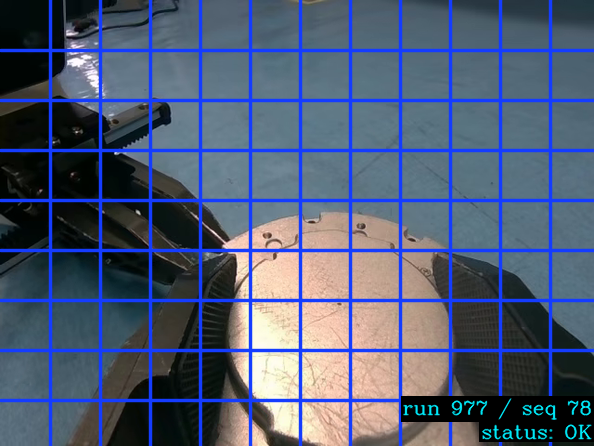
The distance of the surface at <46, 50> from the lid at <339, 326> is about 14 cm.
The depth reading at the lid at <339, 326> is 9 cm.
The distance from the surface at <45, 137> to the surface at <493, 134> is 24 cm.
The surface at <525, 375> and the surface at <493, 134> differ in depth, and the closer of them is the surface at <525, 375>.
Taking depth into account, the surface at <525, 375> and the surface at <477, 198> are 14 cm apart.
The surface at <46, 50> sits 13 cm from the camera.
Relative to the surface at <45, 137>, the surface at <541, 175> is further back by 6 cm.
